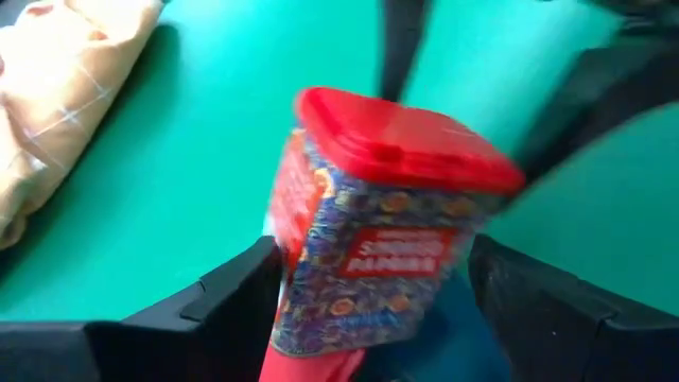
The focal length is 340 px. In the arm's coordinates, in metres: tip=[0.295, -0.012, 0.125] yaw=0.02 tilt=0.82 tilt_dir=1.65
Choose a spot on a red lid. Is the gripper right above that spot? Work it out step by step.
Red lid: pixel (397, 144)
Spot straight below the gripper: (374, 253)
Error right in the picture ≈ 0.005 m
Error up in the picture ≈ 0.016 m
Picture right, in the arm's axes = (cos(yaw), sin(yaw)) = (cos(0.02), sin(0.02)) = (1.000, 0.020)
Picture up, in the arm's axes = (-sin(yaw), cos(yaw)) = (-0.020, 1.000)
Move = error right × picture right + error up × picture up = 0.005 × (1.000, 0.020) + 0.016 × (-0.020, 1.000) = (0.005, 0.016) m
Goal = tip + move = (0.295, -0.012) + (0.005, 0.016) = (0.300, 0.004) m
Length of the move = √(0.005² + 0.016²) = 0.017 m
Lined up (within 0.02 m)? 0.017 < 0.02, so yes
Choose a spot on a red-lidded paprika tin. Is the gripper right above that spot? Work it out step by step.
Red-lidded paprika tin: pixel (395, 180)
Spot straight below the gripper: (374, 253)
Error right in the picture ≈ 0.004 m
Error up in the picture ≈ 0.007 m
Picture right, in the arm's axes = (cos(yaw), sin(yaw)) = (cos(0.02), sin(0.02)) = (1.000, 0.020)
Picture up, in the arm's axes = (-sin(yaw), cos(yaw)) = (-0.020, 1.000)
Move = error right × picture right + error up × picture up = 0.004 × (1.000, 0.020) + 0.007 × (-0.020, 1.000) = (0.004, 0.007) m
Goal = tip + move = (0.295, -0.012) + (0.004, 0.007) = (0.299, -0.005) m
Length of the move = √(0.004² + 0.007²) = 0.008 m
Lined up (within 0.02 m)? 0.008 < 0.02, so yes
